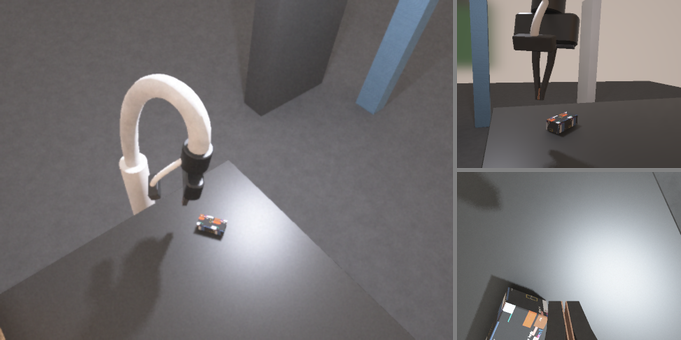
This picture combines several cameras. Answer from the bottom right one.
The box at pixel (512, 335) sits 8 inches from the camera.
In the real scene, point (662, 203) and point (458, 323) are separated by 8 inches, point to point.
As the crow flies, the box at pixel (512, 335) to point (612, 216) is 5 inches.
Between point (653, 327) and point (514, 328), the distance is 5 inches.
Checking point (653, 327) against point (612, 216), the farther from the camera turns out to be point (653, 327).
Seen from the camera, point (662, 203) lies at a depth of 8 inches.
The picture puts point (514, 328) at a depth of 7 inches.
